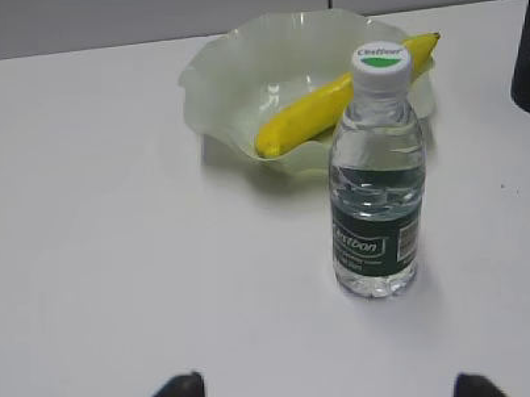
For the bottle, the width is 0.055 m.
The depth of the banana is 0.539 m.
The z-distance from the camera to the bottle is 0.356 m.
